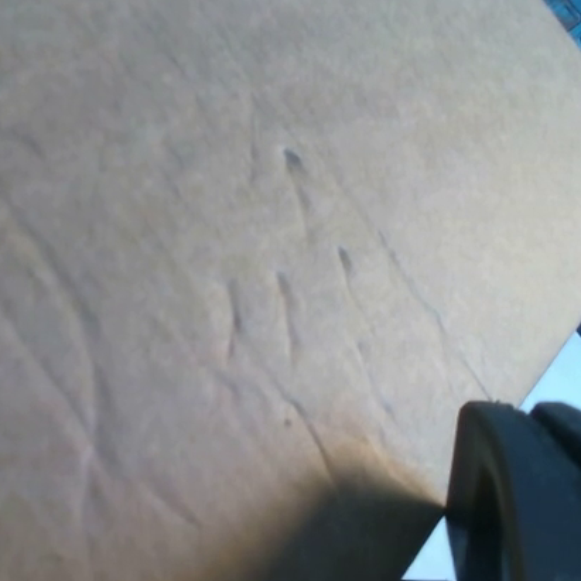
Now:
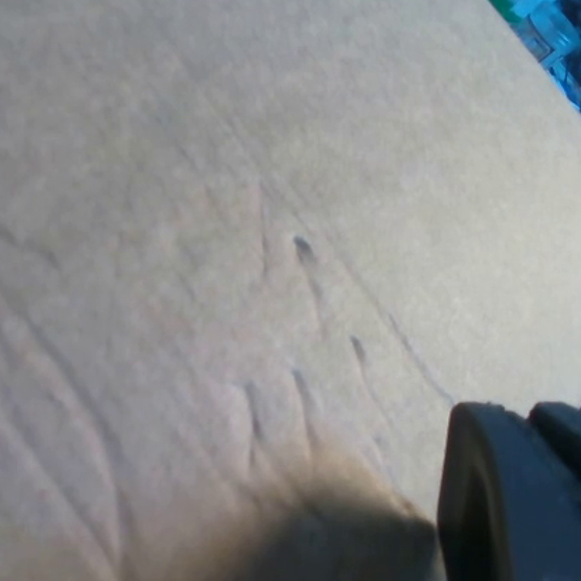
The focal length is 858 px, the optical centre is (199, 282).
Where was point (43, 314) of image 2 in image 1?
[24, 198]
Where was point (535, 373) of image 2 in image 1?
[527, 296]
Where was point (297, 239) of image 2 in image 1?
[287, 151]
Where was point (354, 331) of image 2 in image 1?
[341, 242]
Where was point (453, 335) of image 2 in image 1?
[443, 254]
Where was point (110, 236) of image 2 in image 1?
[95, 133]
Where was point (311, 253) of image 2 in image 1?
[301, 166]
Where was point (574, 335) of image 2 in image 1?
[571, 264]
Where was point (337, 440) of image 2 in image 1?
[318, 341]
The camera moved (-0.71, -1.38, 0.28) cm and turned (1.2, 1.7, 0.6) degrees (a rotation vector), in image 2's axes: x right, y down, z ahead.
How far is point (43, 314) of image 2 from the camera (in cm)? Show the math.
Match in image 1: (24, 198)
Lens distortion: small
Corrected for the turn = (24, 198) rotated by (-1.2, -1.7, -0.6) degrees = (-3, 218)
Shift in y = 218 − 314 = -96 px
Pixels from centre = 218 − 282 = -64 px
Depth = (focal length × move down − pixels from centre × move ahead) ÷ shift = (858 × (-1.38) − (-64) × 0.28) ÷ (-96) = (-1184.04 − (-17.92)) ÷ (-96) = -1166.12 ÷ (-96) = 12.1 cm
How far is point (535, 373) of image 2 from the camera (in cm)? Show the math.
Match in image 1: (527, 296)
Lens distortion: small
Corrected for the turn = (527, 296) rotated by (-1.2, -1.7, -0.6) degrees = (499, 310)
Shift in y = 310 − 373 = -63 px
Pixels from centre = 310 − 282 = 28 px
Depth = (focal length × move down − pixels from centre × move ahead) ÷ shift = (858 × (-1.38) − 28 × 0.28) ÷ (-63) = (-1184.04 − 7.84) ÷ (-63) = -1191.88 ÷ (-63) = 18.9 cm
